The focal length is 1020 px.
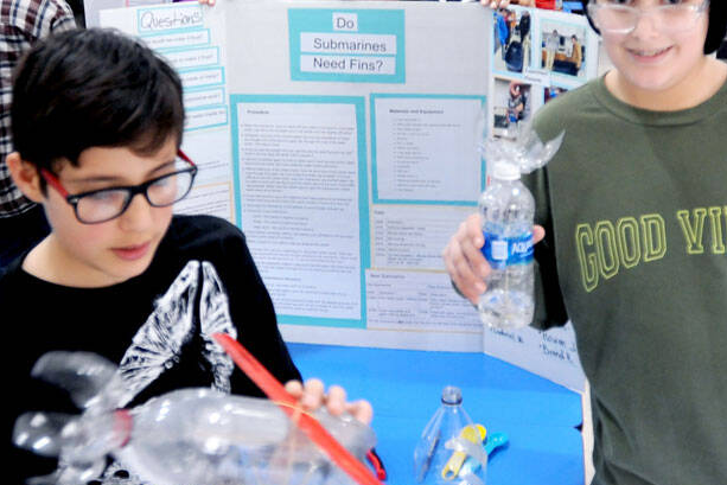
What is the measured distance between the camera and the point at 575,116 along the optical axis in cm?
154

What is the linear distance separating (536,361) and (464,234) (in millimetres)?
956

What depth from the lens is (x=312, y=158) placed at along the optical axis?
238 centimetres

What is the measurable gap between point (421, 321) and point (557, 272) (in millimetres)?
894

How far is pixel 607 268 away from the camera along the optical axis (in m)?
1.49

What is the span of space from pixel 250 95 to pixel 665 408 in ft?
4.22

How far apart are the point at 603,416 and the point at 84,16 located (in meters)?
6.69

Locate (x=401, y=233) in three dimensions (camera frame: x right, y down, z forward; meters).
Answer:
(0.09, -0.02, 2.39)

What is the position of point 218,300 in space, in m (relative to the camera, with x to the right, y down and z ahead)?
(-0.20, 0.08, 1.46)

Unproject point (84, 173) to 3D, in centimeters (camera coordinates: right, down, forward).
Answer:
(-33, -8, 122)

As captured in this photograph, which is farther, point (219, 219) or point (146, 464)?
point (219, 219)

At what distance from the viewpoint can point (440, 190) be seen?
2.33 meters

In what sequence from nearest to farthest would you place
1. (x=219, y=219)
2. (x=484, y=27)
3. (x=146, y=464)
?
(x=146, y=464) → (x=219, y=219) → (x=484, y=27)

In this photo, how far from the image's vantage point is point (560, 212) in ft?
5.05

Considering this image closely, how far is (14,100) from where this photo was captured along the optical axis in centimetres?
126

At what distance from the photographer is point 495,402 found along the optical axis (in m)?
2.22

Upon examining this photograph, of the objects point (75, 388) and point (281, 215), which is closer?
point (75, 388)

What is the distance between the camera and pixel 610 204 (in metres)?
1.49

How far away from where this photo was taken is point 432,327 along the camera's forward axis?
2.46 metres

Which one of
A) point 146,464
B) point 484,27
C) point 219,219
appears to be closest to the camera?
point 146,464

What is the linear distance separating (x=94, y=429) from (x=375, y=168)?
4.21 feet

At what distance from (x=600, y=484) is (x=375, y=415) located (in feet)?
2.21

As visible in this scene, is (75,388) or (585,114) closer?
(75,388)
